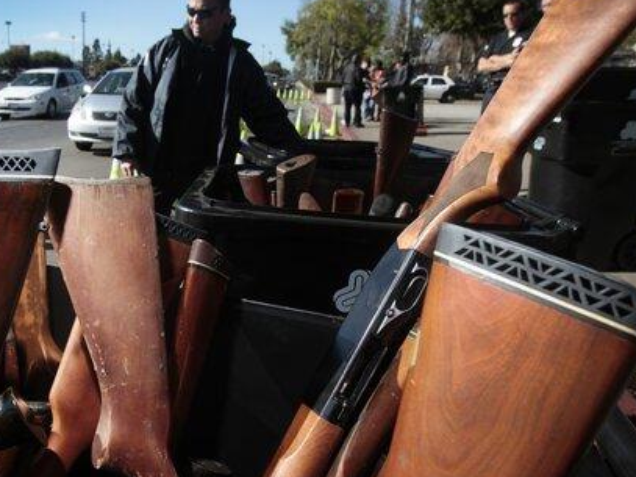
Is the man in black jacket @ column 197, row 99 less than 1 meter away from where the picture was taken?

no

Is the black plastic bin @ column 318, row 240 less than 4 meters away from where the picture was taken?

yes

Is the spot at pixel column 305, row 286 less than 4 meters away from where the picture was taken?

yes

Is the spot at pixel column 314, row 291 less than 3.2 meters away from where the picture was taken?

yes

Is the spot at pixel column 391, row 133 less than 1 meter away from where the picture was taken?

no

